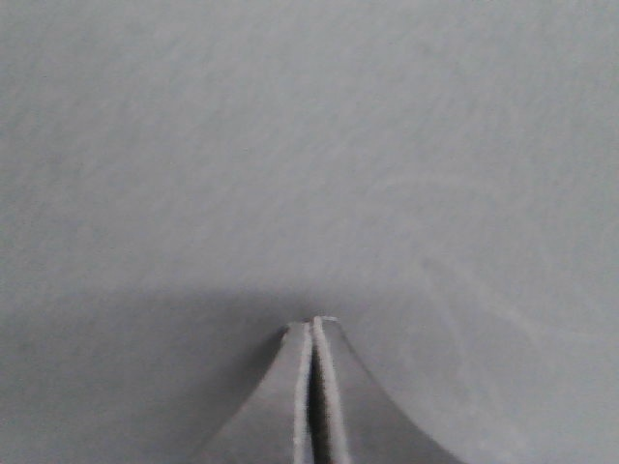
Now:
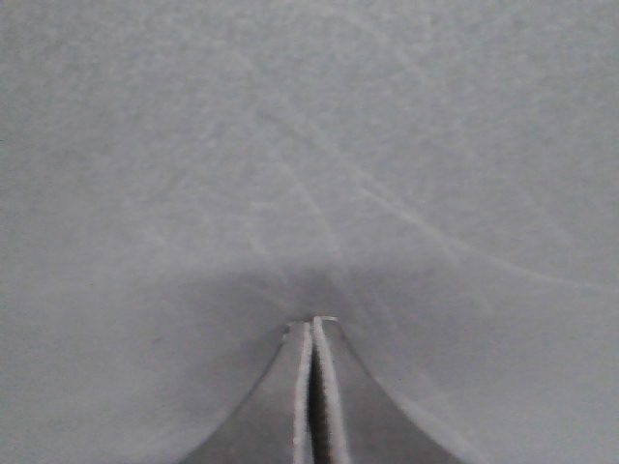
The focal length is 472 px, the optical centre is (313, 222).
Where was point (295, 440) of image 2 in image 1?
on the gripper
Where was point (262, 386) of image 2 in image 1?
on the gripper
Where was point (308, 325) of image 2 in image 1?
on the gripper
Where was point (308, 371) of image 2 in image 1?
on the gripper
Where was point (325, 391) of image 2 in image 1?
on the gripper
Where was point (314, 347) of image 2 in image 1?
on the gripper
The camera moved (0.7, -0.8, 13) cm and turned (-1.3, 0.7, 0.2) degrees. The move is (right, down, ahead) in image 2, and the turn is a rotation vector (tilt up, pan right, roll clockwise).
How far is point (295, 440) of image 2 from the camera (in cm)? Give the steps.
Same point in image 1: it moves with the camera, so can't triangulate
Estimated depth ≈ 6.8 cm
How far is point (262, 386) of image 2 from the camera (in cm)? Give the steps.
Same point in image 1: it moves with the camera, so can't triangulate
Estimated depth ≈ 8.3 cm
